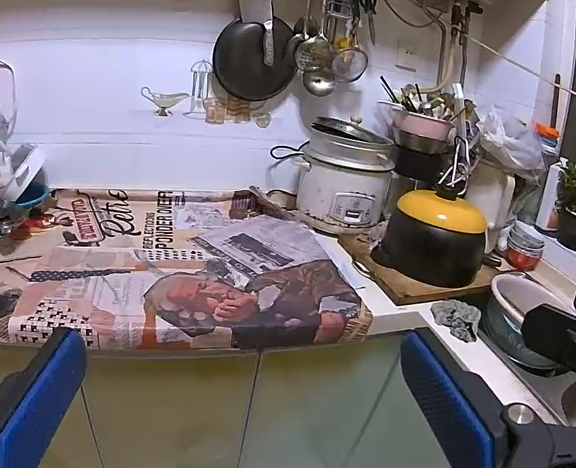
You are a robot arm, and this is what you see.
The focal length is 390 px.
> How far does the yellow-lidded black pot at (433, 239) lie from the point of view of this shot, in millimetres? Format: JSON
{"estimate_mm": 775}
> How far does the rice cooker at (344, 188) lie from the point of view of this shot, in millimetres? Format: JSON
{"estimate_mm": 940}
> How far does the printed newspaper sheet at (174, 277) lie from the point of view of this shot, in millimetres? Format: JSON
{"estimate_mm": 714}
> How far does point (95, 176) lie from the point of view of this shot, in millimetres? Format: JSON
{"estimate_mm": 964}
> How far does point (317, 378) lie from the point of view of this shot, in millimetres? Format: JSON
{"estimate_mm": 761}
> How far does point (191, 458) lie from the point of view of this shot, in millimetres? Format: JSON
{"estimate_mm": 786}
